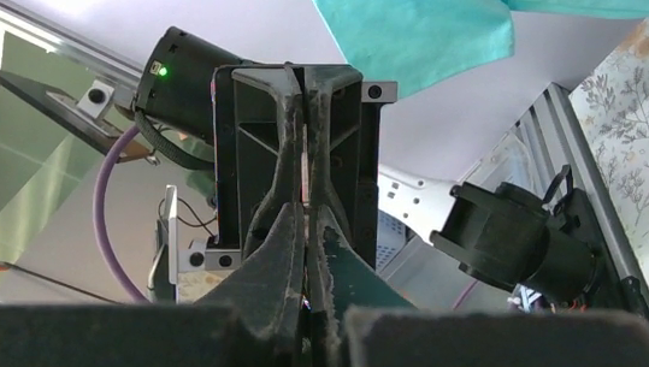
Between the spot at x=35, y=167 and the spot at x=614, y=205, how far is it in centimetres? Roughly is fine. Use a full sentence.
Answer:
The segment joining the spot at x=614, y=205 and the spot at x=35, y=167 has a length of 342 cm.
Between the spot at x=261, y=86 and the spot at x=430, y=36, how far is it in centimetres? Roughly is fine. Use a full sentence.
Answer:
The segment joining the spot at x=430, y=36 and the spot at x=261, y=86 has a length of 32 cm.
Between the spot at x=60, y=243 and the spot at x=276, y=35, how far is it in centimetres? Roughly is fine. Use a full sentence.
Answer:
The segment joining the spot at x=276, y=35 and the spot at x=60, y=243 has a length of 188 cm.
